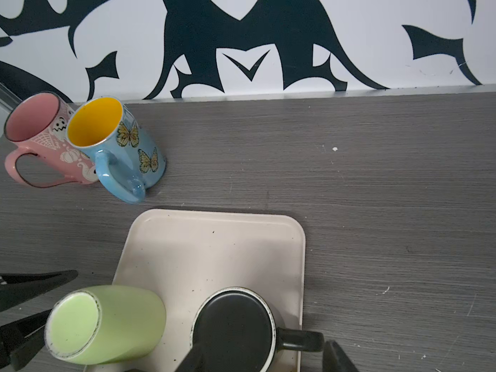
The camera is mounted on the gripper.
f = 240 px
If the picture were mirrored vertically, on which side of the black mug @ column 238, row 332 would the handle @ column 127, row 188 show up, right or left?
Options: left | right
left

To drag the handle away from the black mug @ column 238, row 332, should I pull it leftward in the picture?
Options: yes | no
yes

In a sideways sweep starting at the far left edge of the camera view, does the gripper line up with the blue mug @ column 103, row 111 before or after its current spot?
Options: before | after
before

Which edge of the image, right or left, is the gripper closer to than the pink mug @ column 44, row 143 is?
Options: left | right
right

